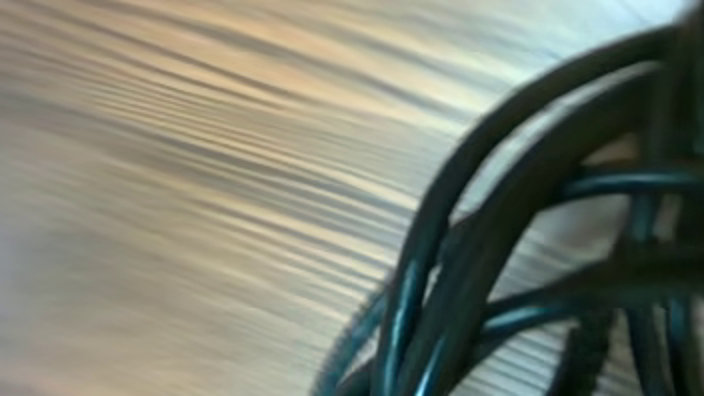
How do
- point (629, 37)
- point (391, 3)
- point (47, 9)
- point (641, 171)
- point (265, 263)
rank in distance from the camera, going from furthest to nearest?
point (47, 9) → point (265, 263) → point (391, 3) → point (629, 37) → point (641, 171)

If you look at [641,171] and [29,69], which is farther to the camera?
[29,69]

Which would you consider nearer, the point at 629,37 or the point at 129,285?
the point at 629,37

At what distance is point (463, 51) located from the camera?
0.16m

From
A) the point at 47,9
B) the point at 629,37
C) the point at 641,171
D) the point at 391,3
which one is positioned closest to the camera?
the point at 641,171

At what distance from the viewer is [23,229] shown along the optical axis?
0.23 m

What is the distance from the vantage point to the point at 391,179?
0.17 metres

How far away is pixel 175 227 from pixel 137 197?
1.6cm

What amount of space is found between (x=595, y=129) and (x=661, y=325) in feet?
0.16

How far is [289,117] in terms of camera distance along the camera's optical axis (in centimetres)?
18.3

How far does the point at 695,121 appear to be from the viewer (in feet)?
0.35

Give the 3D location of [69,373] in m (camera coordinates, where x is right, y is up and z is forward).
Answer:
(-0.097, -0.060, 0.230)

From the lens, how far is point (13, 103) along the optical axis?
0.737 ft

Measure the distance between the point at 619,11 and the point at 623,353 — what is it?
81 millimetres

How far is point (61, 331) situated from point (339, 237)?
0.11 metres

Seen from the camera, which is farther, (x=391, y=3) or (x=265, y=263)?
(x=265, y=263)

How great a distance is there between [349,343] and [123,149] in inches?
3.66

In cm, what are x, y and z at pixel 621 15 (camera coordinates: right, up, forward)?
(6.1, 4.2, 14.4)

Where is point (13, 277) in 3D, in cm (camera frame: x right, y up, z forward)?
(-11.7, -2.8, 23.5)

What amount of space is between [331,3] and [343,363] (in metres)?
0.10

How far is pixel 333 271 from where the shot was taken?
0.600 ft

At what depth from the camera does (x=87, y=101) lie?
211 mm

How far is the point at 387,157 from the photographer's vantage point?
172 millimetres
